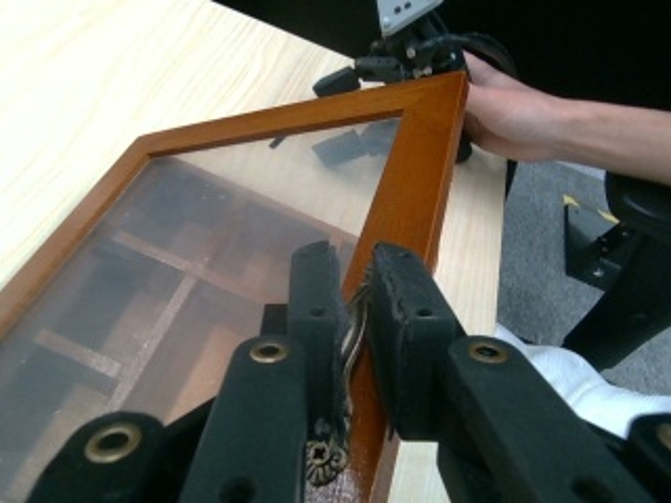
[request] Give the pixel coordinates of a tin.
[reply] I can't find the tin in this picture.
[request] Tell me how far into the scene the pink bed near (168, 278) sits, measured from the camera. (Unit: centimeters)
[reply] I can't answer that: there isn't a pink bed in the photo.
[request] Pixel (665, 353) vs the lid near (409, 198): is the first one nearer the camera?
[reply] no
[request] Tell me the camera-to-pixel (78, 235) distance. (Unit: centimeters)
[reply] Pixel (78, 235) is at a depth of 24.3 cm.
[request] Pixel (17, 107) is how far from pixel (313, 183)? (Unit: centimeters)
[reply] Straight-line distance, pixel (313, 183) to pixel (17, 107): 26.9 cm.
